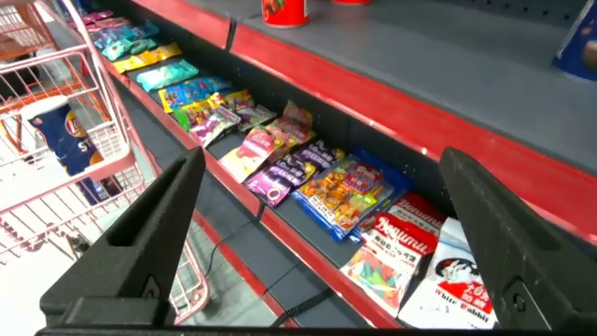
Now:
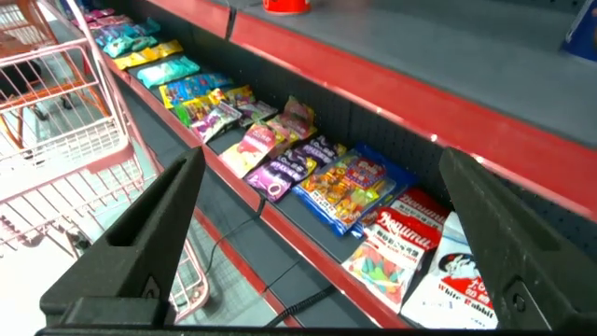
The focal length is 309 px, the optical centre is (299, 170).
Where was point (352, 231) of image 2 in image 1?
[350, 236]
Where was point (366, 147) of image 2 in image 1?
[364, 151]
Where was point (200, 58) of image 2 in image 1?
[198, 61]
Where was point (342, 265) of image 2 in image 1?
[341, 270]
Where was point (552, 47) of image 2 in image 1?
[544, 61]
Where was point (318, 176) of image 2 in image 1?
[317, 182]
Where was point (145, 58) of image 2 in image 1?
[144, 61]
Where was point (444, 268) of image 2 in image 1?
[441, 273]
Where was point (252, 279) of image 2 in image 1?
[251, 282]
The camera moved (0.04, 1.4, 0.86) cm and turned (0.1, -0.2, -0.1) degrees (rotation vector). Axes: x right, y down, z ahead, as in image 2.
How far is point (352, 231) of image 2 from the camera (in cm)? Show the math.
Match in image 1: (350, 236)
Lens distortion: small
Corrected for the turn = (350, 236) rotated by (-0.1, 0.2, 0.1) degrees = (351, 237)
Parallax in y = 237 - 231 = 6 px, too small to triangulate
Estimated depth ≈ 64.6 cm
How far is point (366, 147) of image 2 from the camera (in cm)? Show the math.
Match in image 1: (364, 151)
Lens distortion: small
Corrected for the turn = (364, 151) rotated by (-0.1, 0.2, 0.1) degrees = (365, 152)
Parallax in y = 152 - 147 = 5 px, too small to triangulate
Estimated depth ≈ 78.2 cm
